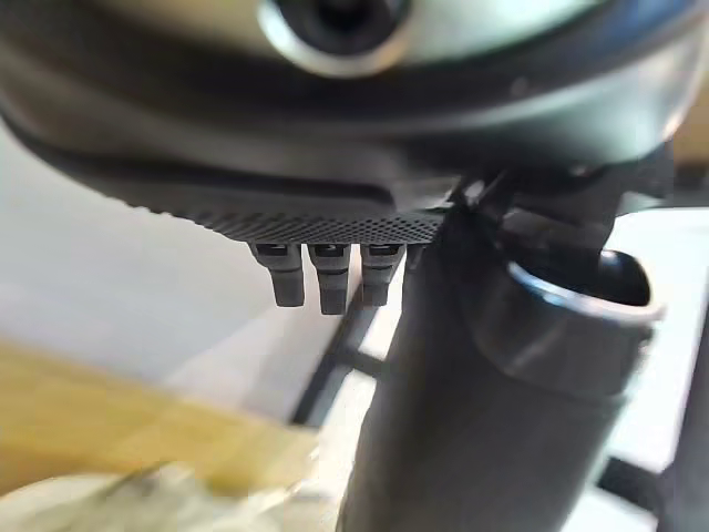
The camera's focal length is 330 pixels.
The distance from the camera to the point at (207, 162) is 0.052 m.
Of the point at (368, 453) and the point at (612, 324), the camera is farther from the point at (368, 453).
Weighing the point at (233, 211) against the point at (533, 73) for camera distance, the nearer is the point at (533, 73).
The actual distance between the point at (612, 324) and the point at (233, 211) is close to 0.069 m.
